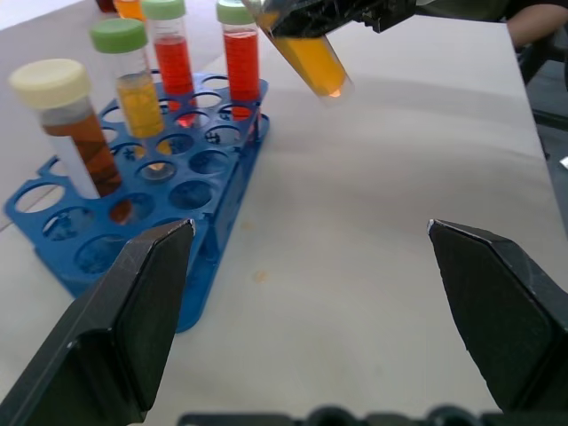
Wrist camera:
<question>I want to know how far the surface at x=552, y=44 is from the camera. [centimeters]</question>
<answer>About 87.0 centimeters</answer>
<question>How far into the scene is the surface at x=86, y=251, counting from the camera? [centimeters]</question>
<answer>About 19.7 centimeters</answer>
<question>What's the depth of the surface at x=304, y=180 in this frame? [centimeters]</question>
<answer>About 31.2 centimeters</answer>
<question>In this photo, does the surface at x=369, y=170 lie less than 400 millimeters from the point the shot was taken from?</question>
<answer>Yes</answer>
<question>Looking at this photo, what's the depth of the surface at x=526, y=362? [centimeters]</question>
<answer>About 6.4 centimeters</answer>
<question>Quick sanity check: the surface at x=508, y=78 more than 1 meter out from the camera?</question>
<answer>No</answer>
